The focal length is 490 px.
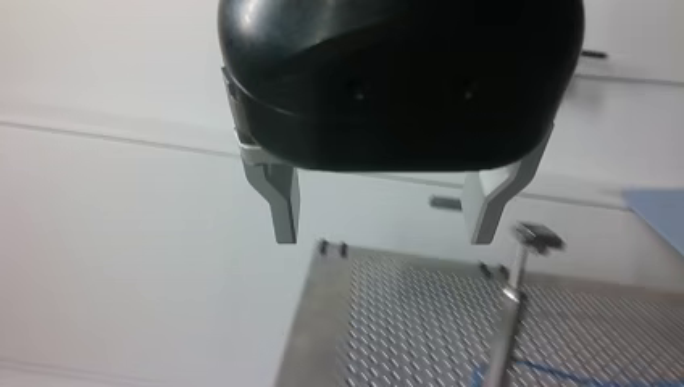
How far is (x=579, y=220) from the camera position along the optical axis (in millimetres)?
1182

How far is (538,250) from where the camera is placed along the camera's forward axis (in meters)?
0.534

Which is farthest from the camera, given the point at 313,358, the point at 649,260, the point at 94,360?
the point at 94,360

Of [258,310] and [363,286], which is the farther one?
[258,310]

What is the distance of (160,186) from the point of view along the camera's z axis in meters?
1.212

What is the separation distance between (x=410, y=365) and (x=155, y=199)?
37.35 inches

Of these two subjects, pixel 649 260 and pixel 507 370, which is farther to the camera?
pixel 649 260

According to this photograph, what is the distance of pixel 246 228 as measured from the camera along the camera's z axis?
123.4 cm

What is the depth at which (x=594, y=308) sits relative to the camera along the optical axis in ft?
2.129

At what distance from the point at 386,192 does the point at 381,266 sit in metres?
0.517

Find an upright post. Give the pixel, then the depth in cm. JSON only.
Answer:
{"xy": [508, 321], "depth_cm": 25.3}

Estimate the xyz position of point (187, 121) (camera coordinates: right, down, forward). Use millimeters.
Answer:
(-462, -253, 1423)

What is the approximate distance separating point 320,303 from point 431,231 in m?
0.702

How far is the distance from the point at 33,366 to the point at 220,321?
22.31 inches

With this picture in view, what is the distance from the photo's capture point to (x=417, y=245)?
1225mm

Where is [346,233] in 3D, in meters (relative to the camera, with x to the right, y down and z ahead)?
(-0.004, 0.061, 1.226)

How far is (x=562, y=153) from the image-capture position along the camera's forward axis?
55.20 inches

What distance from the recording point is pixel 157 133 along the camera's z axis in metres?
1.272
